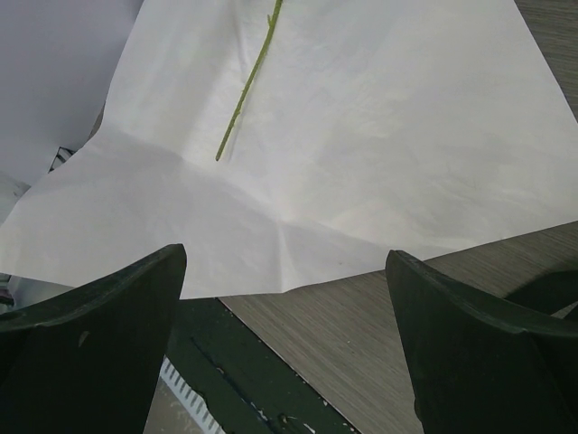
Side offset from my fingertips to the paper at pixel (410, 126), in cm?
11cm to the right
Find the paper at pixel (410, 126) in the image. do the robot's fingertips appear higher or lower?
Lower
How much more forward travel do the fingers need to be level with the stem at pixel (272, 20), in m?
0.37m
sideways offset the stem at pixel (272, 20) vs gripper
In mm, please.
21mm to the left
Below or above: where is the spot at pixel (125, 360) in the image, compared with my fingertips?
Below
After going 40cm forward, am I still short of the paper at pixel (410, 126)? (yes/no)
No
